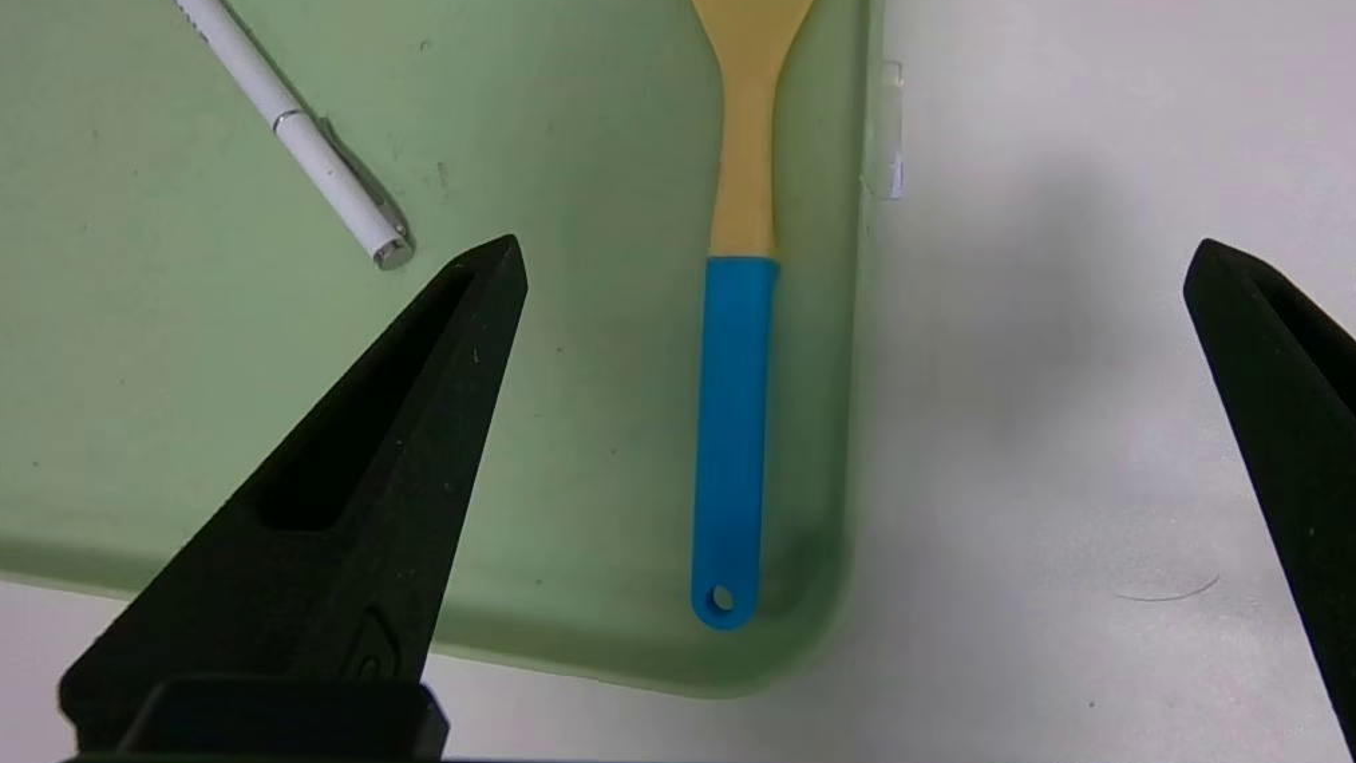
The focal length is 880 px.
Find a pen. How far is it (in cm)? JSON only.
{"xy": [386, 242], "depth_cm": 21.0}
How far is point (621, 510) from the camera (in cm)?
20.5
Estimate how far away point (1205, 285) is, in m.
0.124
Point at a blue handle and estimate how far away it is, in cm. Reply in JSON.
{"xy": [736, 276], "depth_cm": 18.4}
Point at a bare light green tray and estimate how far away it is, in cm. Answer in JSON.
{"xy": [154, 299], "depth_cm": 23.5}
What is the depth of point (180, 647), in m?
0.066
